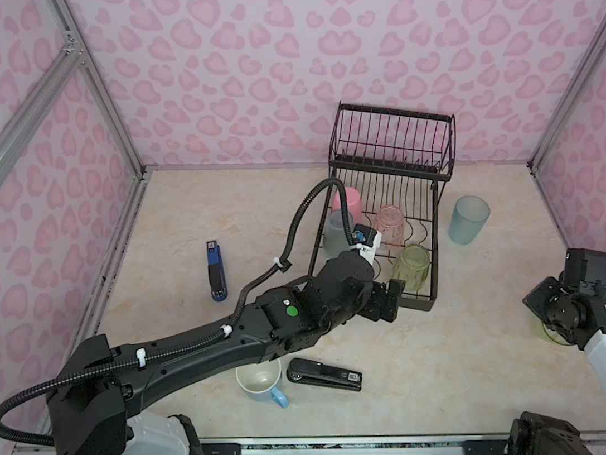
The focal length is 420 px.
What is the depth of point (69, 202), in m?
0.95
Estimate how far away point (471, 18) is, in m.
0.94
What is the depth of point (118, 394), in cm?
41.0
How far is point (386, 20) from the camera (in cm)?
94.4
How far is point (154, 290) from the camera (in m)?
0.98
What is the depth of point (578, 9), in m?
0.92
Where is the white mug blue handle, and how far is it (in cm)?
(259, 382), 83.9 cm
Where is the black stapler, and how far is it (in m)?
(300, 369), 0.806 m
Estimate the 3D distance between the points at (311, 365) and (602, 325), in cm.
49.8
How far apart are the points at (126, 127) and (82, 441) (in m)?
0.92
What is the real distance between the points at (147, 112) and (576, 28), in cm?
107.2
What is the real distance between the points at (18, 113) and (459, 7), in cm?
92.3
